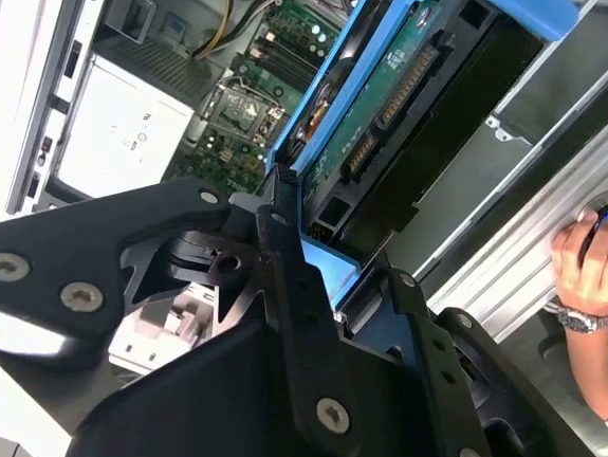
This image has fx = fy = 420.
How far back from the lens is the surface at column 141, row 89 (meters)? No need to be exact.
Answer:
0.30 m, roughly.
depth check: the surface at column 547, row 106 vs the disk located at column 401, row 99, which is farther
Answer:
It's the surface at column 547, row 106.
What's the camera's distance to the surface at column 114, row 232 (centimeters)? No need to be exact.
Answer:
I'd estimate 8 cm.
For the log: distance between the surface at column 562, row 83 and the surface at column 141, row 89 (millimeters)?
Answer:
About 326 mm apart.
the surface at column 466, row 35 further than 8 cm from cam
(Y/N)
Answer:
Y
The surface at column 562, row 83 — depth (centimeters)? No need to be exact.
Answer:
Roughly 34 cm.
